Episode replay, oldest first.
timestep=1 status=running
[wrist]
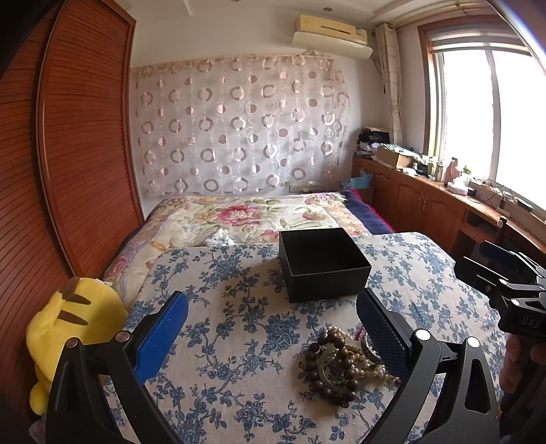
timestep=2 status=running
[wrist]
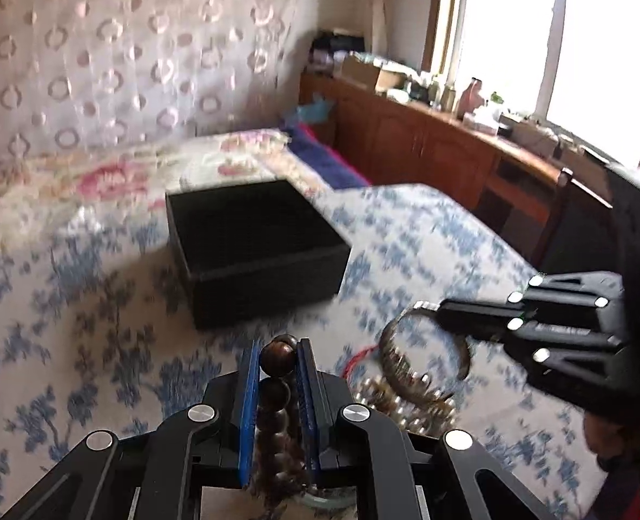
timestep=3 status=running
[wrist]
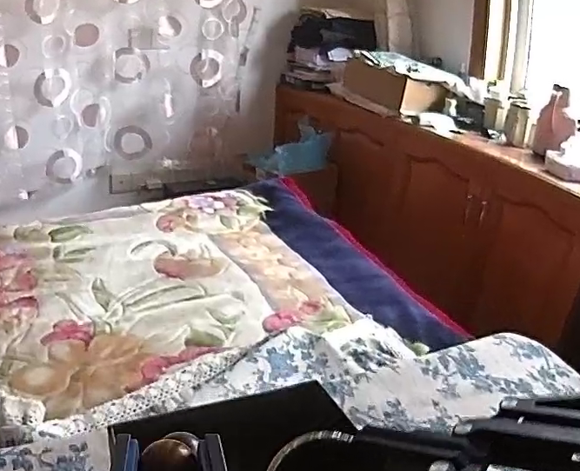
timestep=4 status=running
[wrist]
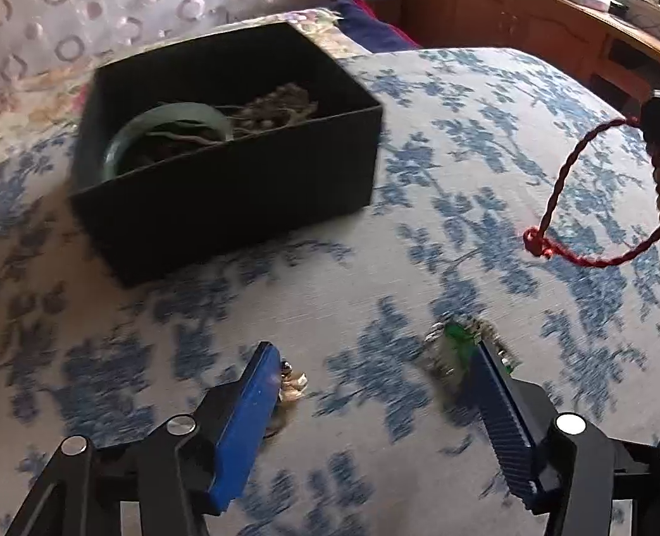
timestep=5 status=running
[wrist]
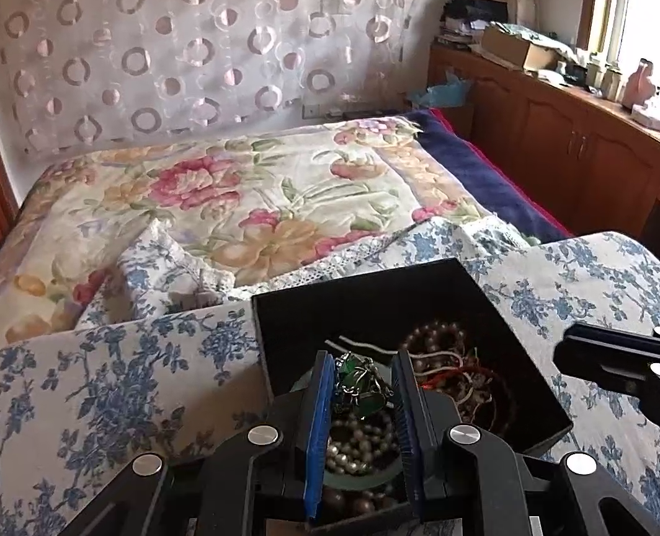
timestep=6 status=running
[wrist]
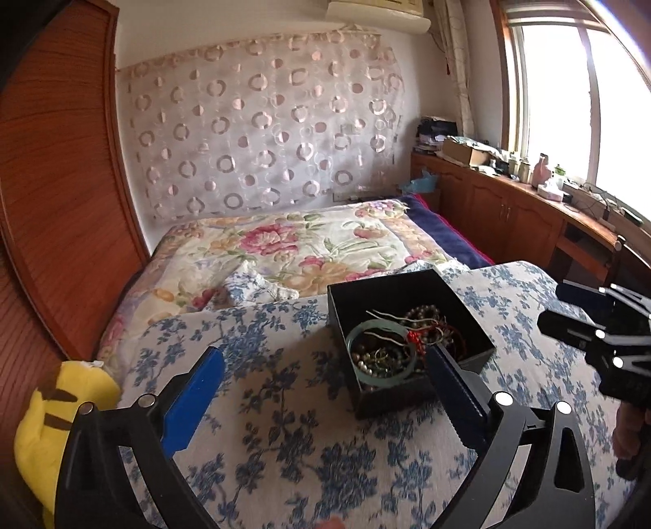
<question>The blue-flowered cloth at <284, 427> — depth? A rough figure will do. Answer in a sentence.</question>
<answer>As far as I can tell, the blue-flowered cloth at <284, 427> is 0.19 m from the camera.</answer>
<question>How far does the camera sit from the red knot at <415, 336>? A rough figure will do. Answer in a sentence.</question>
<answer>From the viewpoint of this photo, the red knot at <415, 336> is 0.22 m away.</answer>
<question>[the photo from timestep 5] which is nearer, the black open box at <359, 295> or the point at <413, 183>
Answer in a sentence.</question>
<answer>For the black open box at <359, 295> versus the point at <413, 183>, closer to the camera is the black open box at <359, 295>.</answer>
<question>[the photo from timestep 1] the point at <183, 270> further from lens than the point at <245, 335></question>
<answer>Yes</answer>
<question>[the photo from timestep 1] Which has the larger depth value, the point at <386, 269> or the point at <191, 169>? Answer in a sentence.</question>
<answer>In terms of distance to the camera, between the point at <386, 269> and the point at <191, 169> the larger belongs to the point at <191, 169>.</answer>
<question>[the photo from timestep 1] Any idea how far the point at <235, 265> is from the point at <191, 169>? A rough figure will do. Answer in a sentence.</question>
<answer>The distance of the point at <235, 265> from the point at <191, 169> is about 1.92 m.</answer>
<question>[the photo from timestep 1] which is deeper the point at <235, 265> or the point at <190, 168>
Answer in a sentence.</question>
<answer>Comparing how far the point at <235, 265> and the point at <190, 168> are from the camera, the farther is the point at <190, 168>.</answer>
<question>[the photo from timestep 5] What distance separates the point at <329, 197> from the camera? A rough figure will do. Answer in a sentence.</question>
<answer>As far as I can tell, the point at <329, 197> is 0.94 m from the camera.</answer>
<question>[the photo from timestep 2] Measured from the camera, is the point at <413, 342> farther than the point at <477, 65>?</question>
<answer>No</answer>
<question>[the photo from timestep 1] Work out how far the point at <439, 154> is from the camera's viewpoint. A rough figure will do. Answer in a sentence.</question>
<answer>The distance between the lens and the point at <439, 154> is 1.48 m.</answer>
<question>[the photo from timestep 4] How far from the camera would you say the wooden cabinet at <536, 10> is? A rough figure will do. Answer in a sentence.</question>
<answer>The wooden cabinet at <536, 10> has a depth from the camera of 1.00 m.</answer>
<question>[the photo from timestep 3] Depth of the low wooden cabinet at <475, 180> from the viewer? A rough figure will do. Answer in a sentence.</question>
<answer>The depth of the low wooden cabinet at <475, 180> is 1.55 m.</answer>
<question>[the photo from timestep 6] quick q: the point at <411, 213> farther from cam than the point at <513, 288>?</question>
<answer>Yes</answer>
